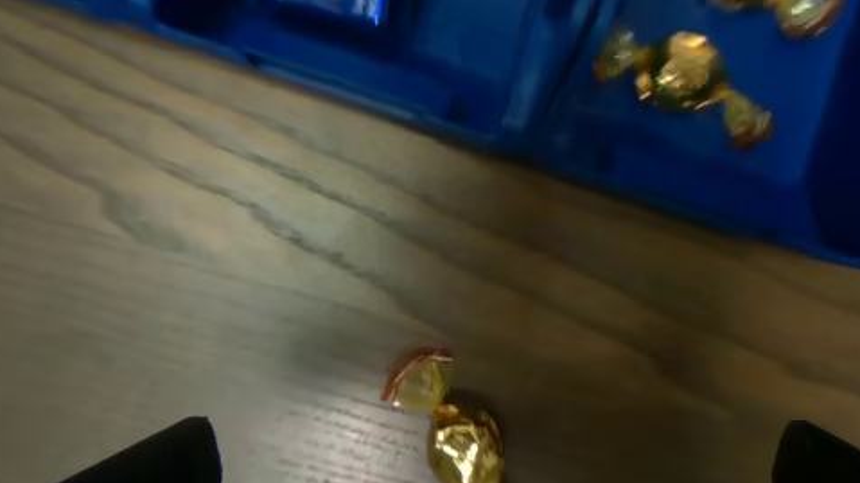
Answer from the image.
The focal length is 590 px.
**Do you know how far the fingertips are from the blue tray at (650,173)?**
About 93 mm.

